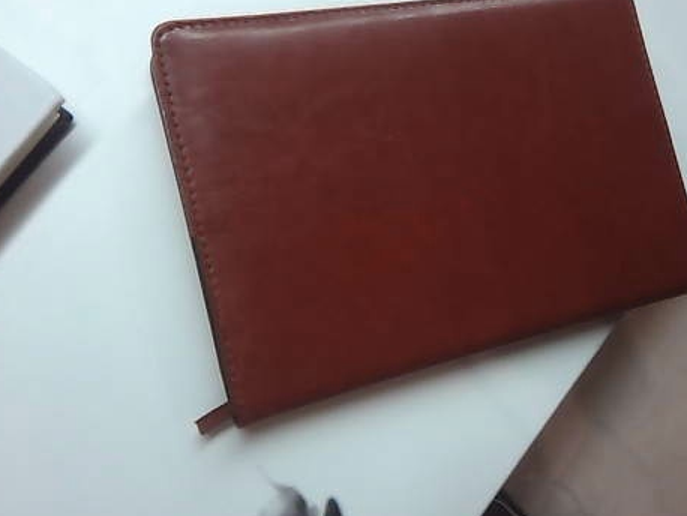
i need the depth for point x=198, y=47

24.9cm

Give me the depth of point x=18, y=326.

24.1cm

Estimate the camera's range to point x=126, y=120.

26.1cm

What is the Euclidean distance between point x=567, y=23 and point x=99, y=186?

20.6cm

Estimate how far from the lens point x=567, y=23 is.

29.4cm

